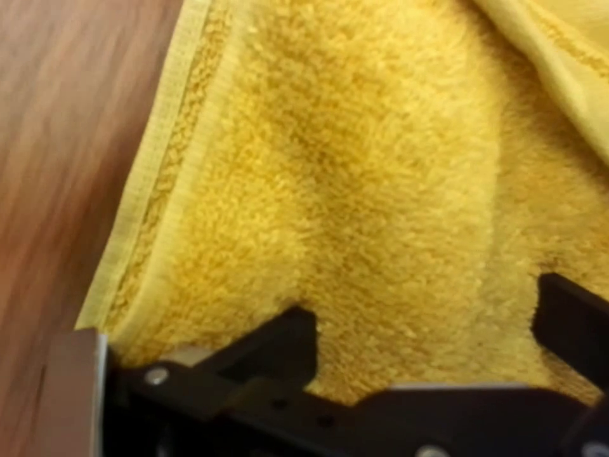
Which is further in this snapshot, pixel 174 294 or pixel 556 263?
pixel 556 263

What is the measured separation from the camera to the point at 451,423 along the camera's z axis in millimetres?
82

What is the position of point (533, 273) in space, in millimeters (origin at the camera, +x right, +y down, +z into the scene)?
(70, 14, 140)

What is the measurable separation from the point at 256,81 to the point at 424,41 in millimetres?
48

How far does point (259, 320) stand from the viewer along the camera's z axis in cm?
12.8

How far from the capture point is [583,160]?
139mm

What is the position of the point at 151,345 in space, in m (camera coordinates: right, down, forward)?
(-0.038, 0.029, 0.119)

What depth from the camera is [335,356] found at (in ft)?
0.44

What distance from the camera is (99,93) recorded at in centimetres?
12.1

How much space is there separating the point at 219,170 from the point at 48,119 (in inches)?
1.69

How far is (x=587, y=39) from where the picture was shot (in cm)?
14.0

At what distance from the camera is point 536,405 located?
0.09 metres

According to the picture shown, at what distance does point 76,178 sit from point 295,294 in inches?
2.55

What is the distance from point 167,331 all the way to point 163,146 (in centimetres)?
4.7

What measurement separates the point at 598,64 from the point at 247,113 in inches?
4.25

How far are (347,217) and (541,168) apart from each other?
0.209ft

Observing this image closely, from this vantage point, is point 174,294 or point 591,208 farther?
point 591,208

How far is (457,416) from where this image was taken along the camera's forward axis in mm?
84

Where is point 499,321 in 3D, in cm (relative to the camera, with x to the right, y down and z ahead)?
(5.9, 2.8, 13.9)

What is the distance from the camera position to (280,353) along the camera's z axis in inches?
4.58
